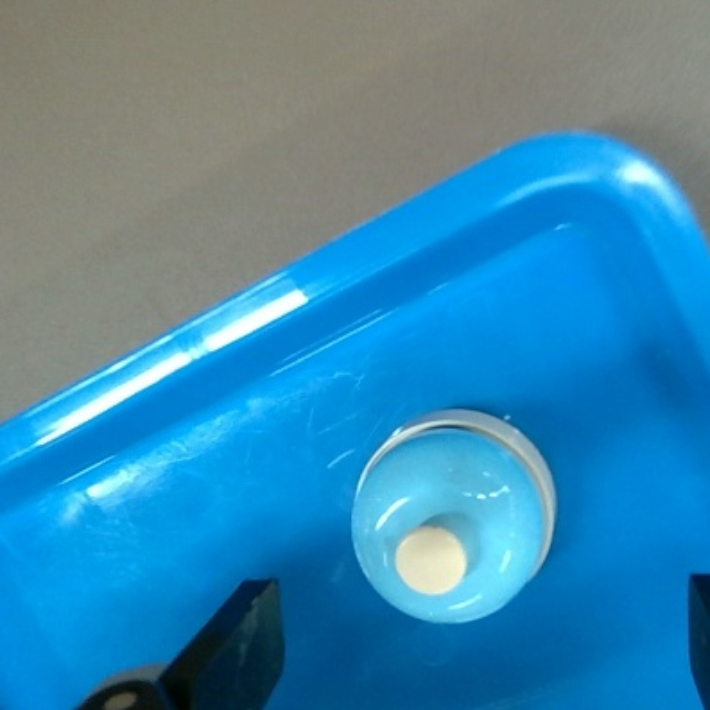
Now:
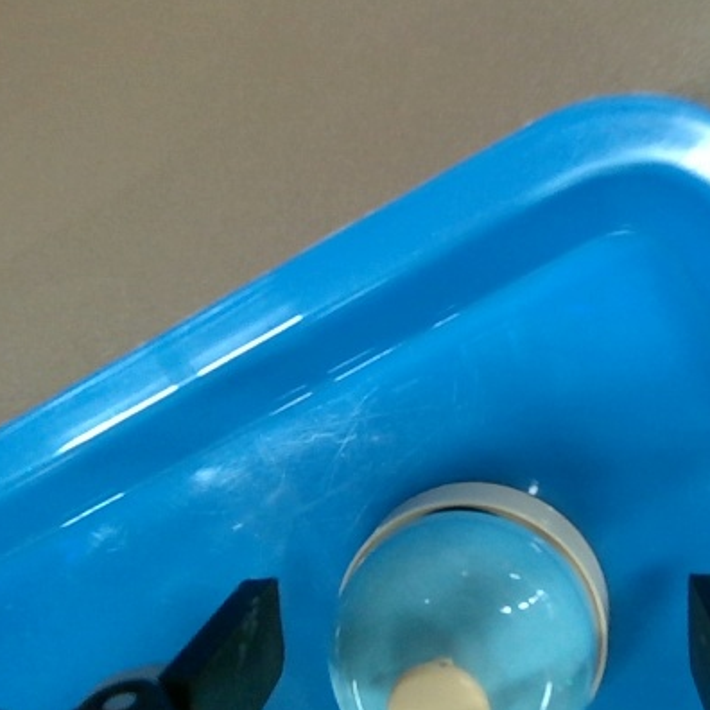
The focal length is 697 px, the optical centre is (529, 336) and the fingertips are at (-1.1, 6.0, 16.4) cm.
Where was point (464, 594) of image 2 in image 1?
[450, 485]
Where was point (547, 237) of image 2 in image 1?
[510, 231]
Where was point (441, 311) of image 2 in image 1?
[430, 283]
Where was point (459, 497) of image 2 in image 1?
[446, 419]
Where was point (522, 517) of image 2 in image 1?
[493, 434]
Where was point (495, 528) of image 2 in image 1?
[473, 440]
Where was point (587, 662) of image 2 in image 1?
[537, 538]
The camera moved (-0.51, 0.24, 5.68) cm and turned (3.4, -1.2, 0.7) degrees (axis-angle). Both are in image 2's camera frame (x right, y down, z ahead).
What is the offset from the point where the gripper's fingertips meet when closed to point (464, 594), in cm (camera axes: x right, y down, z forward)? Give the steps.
In image 1: (450, 485)
Lens distortion: small
Without the rotation = (450, 485) rotated by (-3.4, 1.2, -0.7) degrees = (466, 529)
Shift in y = 529 - 594 = -65 px
Pixels from centre = 529 - 336 = 193 px
Depth = (focal length * move down - pixels from centre * move ahead) / shift = (697 * 0.24 - 193 * 5.68) / (-65) = (167.28 - 1096.24) / (-65) = -928.96 / (-65) = 14.3 cm
Right of the camera = (x - centre x) * depth / focal length = (464 - 529) * 14.3 / 697 = -1.3 cm
Down from the camera = (y - centre y) * depth / focal length = (594 - 336) * 14.3 / 697 = 5.3 cm
From the fingertips = (right, down, depth) - fingertips = (-1.3, 5.3, 14.3) - (-1.1, 6.0, 16.4) = (-0.2, -0.7, -2.1) cm
Between the fingers? yes
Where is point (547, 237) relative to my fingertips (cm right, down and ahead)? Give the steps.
In image 1: (510, 231)
Lens distortion: small
Without the rotation = (510, 231) rotated by (-3.4, 1.2, -0.7) degrees = (524, 273)
Shift in y = 273 - 237 = 36 px
Pixels from centre = 273 - 336 = -63 px
Depth = (focal length * move down - pixels from centre * move ahead) / shift = (697 * 0.24 - (-63) * 5.68) / 36 = (167.28 - (-357.84)) / 36 = 525.12 / 36 = 14.6 cm
Right of the camera = (x - centre x) * depth / focal length = (547 - 529) * 14.6 / 697 = 0.4 cm
Down from the camera = (y - centre y) * depth / focal length = (237 - 336) * 14.6 / 697 = -2.1 cm
From the fingertips = (right, down, depth) - fingertips = (0.4, -2.1, 14.6) - (-1.1, 6.0, 16.4) = (1.5, -8.1, -1.8) cm
Between the fingers? no
